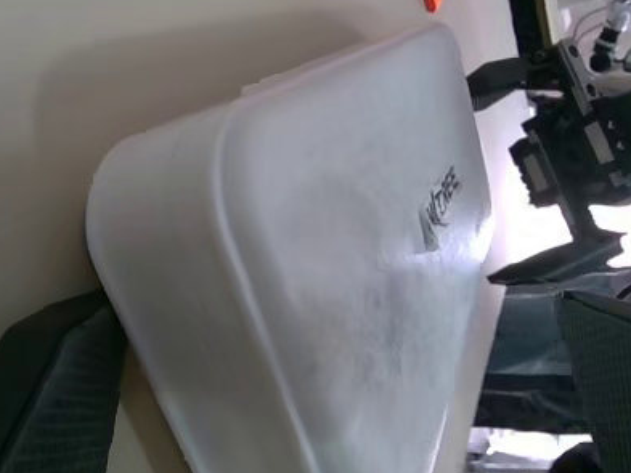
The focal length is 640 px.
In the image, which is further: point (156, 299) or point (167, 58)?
point (167, 58)

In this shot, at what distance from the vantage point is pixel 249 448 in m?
0.086

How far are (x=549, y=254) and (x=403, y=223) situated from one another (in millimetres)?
178

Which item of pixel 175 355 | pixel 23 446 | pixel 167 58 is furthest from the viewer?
pixel 167 58

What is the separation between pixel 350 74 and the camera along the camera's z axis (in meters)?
0.114

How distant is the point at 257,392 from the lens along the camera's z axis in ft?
0.268

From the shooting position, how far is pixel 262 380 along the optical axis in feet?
0.264

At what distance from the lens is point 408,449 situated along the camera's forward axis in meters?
0.113

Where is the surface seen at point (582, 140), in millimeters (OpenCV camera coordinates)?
(117, -42, 281)

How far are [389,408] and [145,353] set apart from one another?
1.64 inches

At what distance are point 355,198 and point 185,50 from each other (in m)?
0.046

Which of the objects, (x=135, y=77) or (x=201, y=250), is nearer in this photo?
(x=201, y=250)

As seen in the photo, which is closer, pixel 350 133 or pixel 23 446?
pixel 23 446

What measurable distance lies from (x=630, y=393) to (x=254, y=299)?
4.9 cm

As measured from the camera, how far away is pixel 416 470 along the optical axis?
0.116m

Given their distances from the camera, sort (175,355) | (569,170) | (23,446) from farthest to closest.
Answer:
(569,170) > (175,355) > (23,446)

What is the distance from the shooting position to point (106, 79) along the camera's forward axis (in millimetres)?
101

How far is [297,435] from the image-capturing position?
8.2cm

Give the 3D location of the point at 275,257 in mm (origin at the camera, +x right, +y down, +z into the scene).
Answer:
(-5, 3, 77)

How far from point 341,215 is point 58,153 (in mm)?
42

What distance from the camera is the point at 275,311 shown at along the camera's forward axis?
0.255 feet

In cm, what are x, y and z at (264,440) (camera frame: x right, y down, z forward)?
(-0.7, 2.8, 8.5)
